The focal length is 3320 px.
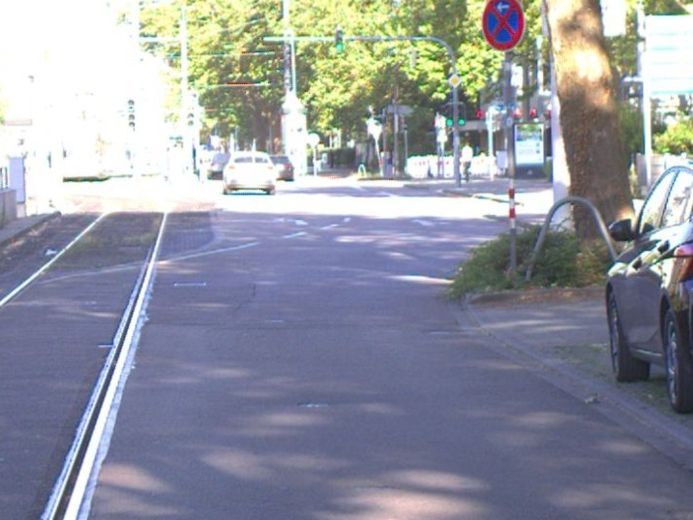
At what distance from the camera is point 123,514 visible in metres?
13.4

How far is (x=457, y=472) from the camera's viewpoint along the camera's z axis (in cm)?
1522

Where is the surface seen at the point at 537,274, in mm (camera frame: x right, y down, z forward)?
(1897, 147, 33028)

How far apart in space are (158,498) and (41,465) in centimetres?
168

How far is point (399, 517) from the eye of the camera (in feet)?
44.0

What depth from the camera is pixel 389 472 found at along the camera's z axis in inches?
602

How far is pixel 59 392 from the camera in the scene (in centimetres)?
2019

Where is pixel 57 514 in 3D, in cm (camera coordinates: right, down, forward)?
(-119, 104, 1367)

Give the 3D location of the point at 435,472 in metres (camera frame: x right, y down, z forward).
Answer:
(0.40, 0.97, 15.25)

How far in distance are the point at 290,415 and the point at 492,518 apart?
497 centimetres

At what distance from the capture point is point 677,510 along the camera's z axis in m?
13.9

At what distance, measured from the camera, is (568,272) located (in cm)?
3290

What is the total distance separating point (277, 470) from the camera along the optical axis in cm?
1539

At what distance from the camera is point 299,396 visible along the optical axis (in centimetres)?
1954
